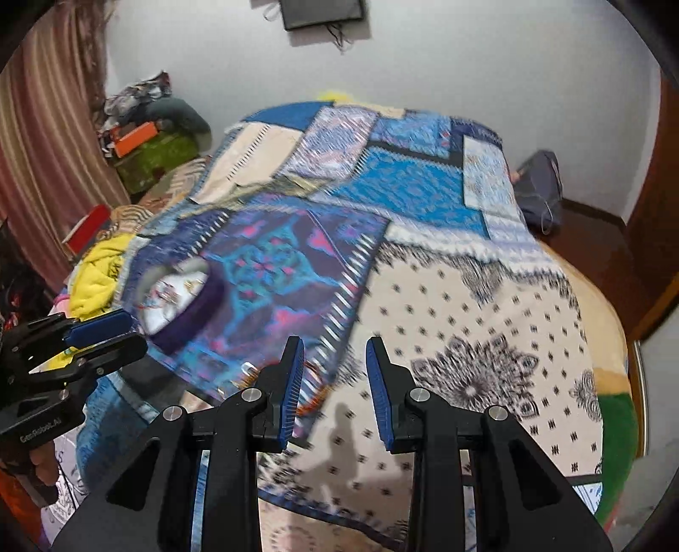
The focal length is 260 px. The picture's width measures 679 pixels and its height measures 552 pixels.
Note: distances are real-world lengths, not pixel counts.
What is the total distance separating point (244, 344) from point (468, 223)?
0.366 metres

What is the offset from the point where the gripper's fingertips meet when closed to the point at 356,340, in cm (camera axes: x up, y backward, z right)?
(-1.4, -8.9, 2.0)

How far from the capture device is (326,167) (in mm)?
530

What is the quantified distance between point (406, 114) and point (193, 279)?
680 millimetres

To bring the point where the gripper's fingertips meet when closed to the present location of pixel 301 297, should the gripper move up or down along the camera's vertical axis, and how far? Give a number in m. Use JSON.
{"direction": "up", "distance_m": 0.022}

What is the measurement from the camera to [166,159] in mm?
1280

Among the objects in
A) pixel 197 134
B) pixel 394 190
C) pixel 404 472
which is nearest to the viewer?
pixel 404 472

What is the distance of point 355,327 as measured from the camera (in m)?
0.222

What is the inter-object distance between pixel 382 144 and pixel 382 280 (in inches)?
17.68

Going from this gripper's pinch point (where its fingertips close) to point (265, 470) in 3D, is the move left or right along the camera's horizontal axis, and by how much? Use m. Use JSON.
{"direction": "left", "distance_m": 0.047}

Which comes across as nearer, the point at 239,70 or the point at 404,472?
the point at 404,472

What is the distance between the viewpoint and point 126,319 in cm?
15.1

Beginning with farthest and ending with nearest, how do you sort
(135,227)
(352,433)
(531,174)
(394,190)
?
(531,174) → (135,227) → (394,190) → (352,433)

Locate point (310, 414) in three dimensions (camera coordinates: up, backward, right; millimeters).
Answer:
(-101, -181, -16)

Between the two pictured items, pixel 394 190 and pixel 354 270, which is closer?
pixel 354 270

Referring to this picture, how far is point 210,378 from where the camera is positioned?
0.659 ft

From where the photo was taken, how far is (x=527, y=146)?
39.38 inches

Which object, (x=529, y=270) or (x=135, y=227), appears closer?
(x=529, y=270)

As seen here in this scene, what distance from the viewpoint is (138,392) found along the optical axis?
0.597ft

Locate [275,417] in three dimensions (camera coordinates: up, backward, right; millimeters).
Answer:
(-41, -71, -17)

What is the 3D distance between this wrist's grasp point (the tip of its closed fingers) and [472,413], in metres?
0.076

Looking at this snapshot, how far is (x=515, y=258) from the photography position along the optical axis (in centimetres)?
23.8

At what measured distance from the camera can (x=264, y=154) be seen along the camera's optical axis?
0.574 m

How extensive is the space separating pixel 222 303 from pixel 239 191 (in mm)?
349

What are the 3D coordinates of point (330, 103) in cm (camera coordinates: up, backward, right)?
(52.7, -65.1, -0.2)

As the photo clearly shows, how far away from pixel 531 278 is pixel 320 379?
224 mm

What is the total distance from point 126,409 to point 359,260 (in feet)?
0.901
